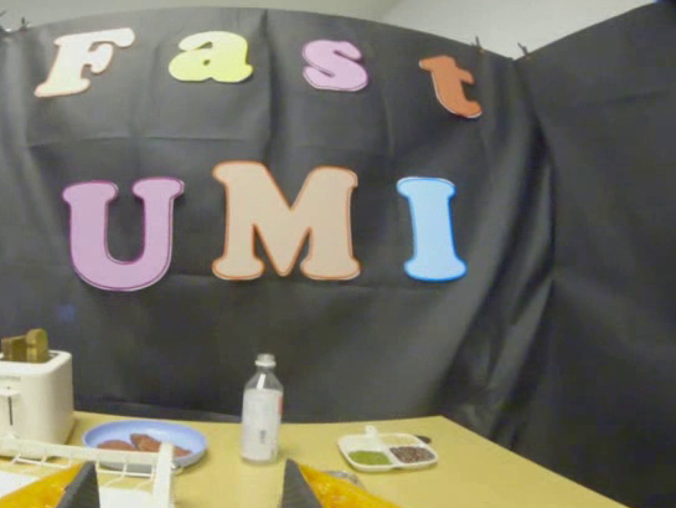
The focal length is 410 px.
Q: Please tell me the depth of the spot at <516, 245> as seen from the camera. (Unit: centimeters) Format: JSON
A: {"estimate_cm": 116}
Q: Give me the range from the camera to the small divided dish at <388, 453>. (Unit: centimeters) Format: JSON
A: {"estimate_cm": 62}
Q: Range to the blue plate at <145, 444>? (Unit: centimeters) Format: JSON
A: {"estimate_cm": 53}
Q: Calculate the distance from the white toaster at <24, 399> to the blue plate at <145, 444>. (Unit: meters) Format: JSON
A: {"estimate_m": 0.23}
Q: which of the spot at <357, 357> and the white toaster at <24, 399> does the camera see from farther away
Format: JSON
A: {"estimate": "spot at <357, 357>"}
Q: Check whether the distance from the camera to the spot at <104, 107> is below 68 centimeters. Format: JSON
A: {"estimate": false}
